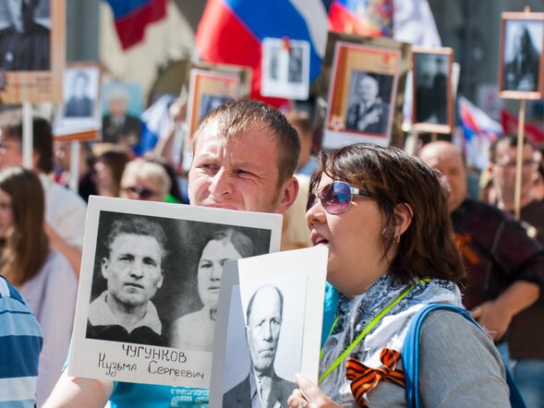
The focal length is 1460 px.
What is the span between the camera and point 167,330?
280cm

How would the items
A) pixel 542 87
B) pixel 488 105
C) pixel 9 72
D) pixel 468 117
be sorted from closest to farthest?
1. pixel 9 72
2. pixel 542 87
3. pixel 468 117
4. pixel 488 105

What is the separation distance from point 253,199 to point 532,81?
310 inches

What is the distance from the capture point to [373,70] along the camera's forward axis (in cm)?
913

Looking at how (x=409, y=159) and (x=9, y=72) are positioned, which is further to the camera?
(x=9, y=72)

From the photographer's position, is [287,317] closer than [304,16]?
Yes

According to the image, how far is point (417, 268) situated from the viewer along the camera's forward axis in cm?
286

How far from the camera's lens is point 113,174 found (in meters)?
10.5

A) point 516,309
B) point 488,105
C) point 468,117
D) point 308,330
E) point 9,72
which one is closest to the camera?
point 308,330

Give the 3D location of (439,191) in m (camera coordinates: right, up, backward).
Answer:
(0.33, 0.02, -2.94)

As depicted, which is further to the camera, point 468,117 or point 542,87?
point 468,117

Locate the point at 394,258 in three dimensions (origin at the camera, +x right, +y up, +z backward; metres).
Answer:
(0.24, -0.11, -2.90)

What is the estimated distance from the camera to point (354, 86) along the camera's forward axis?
909 cm

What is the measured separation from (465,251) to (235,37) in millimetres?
5419

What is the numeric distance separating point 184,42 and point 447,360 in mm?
30647

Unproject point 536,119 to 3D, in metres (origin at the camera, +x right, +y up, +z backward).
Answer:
(5.16, 1.65, -29.05)

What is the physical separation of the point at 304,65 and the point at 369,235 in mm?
9304

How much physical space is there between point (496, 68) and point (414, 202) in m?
27.4

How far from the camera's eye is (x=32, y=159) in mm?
8497

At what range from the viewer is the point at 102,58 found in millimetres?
31000

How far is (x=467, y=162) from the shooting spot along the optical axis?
52.6 feet

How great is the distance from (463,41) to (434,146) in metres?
23.7

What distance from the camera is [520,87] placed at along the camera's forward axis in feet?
35.4
